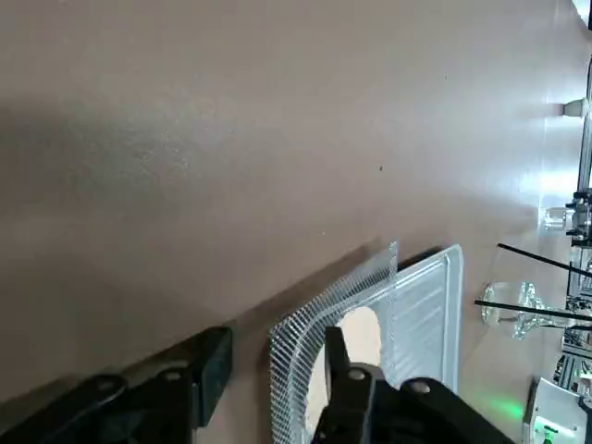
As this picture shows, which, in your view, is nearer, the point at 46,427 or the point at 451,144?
the point at 46,427

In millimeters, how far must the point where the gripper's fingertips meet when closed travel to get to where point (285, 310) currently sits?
33

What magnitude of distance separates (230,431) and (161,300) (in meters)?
0.08

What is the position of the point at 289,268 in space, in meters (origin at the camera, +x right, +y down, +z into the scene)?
(-0.004, 0.022, 0.188)

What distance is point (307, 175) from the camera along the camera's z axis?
19.2 centimetres

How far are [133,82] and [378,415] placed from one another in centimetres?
12.8

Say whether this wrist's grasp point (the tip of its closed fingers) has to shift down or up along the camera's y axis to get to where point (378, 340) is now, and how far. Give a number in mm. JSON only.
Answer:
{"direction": "down", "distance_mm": 25}

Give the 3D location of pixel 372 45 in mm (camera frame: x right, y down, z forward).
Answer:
(47, -115, 226)

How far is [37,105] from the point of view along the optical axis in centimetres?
10.1

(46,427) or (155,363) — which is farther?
(155,363)

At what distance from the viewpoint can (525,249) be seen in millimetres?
685

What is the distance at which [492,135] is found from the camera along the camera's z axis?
44.9 centimetres

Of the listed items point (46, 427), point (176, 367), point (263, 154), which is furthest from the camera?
point (263, 154)

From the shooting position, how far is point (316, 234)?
0.20m

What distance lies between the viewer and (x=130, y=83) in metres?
0.12

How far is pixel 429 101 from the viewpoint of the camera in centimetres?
29.8

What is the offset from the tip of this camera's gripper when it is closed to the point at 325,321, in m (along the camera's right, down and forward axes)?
(0.023, 0.001, 0.039)

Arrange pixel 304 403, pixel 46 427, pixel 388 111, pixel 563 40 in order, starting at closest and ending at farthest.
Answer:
pixel 46 427
pixel 304 403
pixel 388 111
pixel 563 40

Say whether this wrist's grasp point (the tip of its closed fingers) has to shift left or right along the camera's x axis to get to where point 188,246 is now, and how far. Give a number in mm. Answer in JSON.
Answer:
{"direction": "left", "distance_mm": 35}

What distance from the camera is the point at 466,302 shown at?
433 millimetres

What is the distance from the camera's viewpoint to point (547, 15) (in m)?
0.63

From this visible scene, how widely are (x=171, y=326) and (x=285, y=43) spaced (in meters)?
0.14

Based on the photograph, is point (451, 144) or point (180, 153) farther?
point (451, 144)

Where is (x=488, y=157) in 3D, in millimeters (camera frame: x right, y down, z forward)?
(238, -87, 444)

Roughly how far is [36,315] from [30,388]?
2.2 cm

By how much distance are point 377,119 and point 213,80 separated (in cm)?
13.1

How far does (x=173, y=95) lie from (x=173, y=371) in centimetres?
9.5
